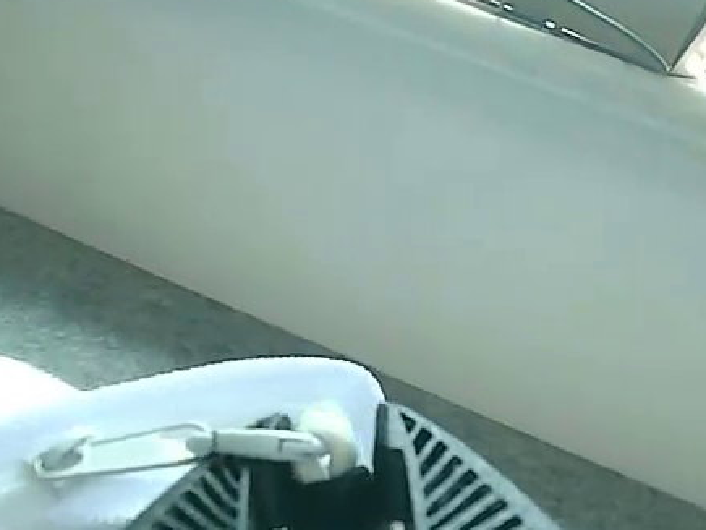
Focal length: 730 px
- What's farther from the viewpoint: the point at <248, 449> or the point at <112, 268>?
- The more distant is the point at <112, 268>.
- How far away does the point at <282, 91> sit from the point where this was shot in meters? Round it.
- Somewhere near 0.49 meters.
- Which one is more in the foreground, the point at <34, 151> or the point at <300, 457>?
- Going with the point at <300, 457>.
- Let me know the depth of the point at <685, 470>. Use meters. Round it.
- I'd say 0.50 meters.
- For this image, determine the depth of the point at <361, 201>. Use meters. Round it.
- Estimated at 0.50 meters.
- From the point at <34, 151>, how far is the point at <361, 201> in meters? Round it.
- ~0.25 meters
